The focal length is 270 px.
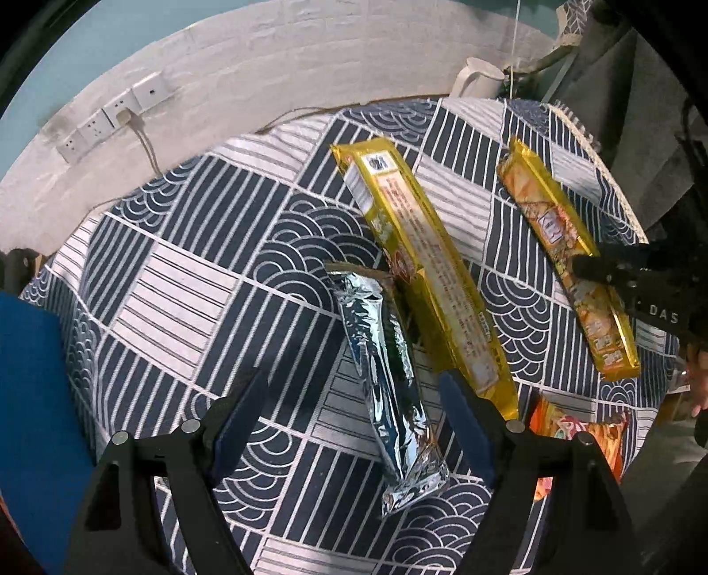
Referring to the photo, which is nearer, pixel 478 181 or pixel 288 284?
pixel 288 284

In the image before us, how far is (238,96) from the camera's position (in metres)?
0.49

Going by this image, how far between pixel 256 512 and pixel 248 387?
9.5 centimetres

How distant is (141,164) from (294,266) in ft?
2.35

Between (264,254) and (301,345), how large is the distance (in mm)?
61

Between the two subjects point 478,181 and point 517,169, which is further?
point 478,181

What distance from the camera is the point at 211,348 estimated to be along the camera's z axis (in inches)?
5.64

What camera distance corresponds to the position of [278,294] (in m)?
0.16

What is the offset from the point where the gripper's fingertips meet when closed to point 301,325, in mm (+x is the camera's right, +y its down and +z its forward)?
(-30, -19, 27)

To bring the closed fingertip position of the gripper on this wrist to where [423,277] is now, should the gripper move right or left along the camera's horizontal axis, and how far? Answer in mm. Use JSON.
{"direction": "right", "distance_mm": 38}

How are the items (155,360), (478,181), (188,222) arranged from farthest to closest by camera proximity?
1. (478,181)
2. (188,222)
3. (155,360)

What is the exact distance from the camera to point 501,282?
0.18 meters

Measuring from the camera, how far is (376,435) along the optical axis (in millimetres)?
123

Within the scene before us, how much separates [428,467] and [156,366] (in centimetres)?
16.6

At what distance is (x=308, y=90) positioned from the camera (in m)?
0.56

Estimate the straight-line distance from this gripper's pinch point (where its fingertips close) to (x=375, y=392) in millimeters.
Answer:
16

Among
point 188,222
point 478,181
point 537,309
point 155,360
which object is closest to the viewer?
point 155,360

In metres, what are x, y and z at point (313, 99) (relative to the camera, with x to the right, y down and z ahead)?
(-0.108, -0.547, 0.596)

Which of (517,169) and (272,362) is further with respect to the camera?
(517,169)

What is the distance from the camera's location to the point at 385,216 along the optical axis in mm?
151

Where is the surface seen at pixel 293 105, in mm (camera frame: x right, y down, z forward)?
(-160, -524, 591)

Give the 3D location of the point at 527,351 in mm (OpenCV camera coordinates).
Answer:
(129, 39, 167)

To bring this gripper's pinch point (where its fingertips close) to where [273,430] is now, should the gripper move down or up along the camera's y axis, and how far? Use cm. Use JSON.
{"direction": "down", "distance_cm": 4.0}

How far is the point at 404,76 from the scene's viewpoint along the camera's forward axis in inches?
23.54

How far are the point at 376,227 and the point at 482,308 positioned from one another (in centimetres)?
8.0

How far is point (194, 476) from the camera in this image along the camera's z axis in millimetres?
50

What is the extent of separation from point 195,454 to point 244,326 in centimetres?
9.7
